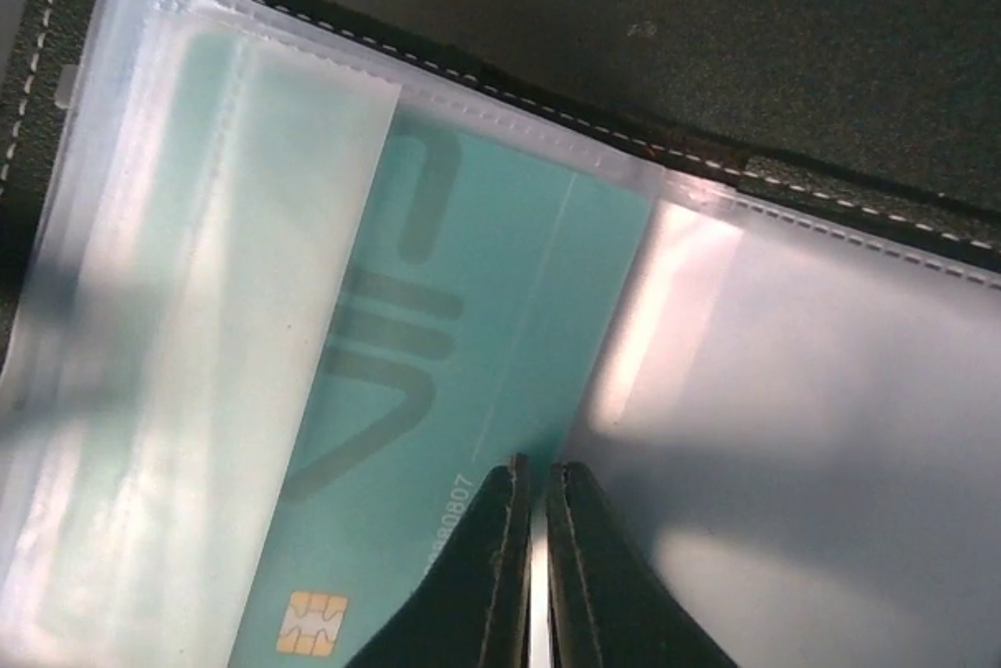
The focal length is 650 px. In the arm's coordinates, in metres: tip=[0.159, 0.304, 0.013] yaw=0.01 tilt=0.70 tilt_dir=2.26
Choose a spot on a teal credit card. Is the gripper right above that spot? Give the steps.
Teal credit card: pixel (492, 256)
Where the gripper would land: (539, 498)
Gap right in the image ≈ 0.001 m
Gap up in the image ≈ 0.035 m
Image right, in the arm's axes = (cos(yaw), sin(yaw)) = (cos(0.01), sin(0.01)) = (1.000, 0.010)
Image up, in the arm's axes = (-sin(yaw), cos(yaw)) = (-0.010, 1.000)
Move = gap right · image right + gap up · image up = 0.001 · (1.000, 0.010) + 0.035 · (-0.010, 1.000) = (0.001, 0.035) m
Target = tip + move = (0.159, 0.304) + (0.001, 0.035) = (0.160, 0.339) m
Length of the move = √(0.001² + 0.035²) = 0.035 m
Lined up (within 0.02 m)? 0.035 ≥ 0.02, so no
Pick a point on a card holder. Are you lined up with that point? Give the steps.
Card holder: pixel (347, 271)
Where the gripper would land: (539, 498)
Gap right in the image ≈ -0.015 m
Gap up in the image ≈ 0.033 m
Image right, in the arm's axes = (cos(yaw), sin(yaw)) = (cos(0.01), sin(0.01)) = (1.000, 0.010)
Image up, in the arm's axes = (-sin(yaw), cos(yaw)) = (-0.010, 1.000)
Move = gap right · image right + gap up · image up = -0.015 · (1.000, 0.010) + 0.033 · (-0.010, 1.000) = (-0.015, 0.033) m
Target = tip + move = (0.159, 0.304) + (-0.015, 0.033) = (0.144, 0.337) m
Length of the move = √((-0.015)² + 0.033²) = 0.036 m
Lined up (within 0.02 m)? 0.036 ≥ 0.02, so no
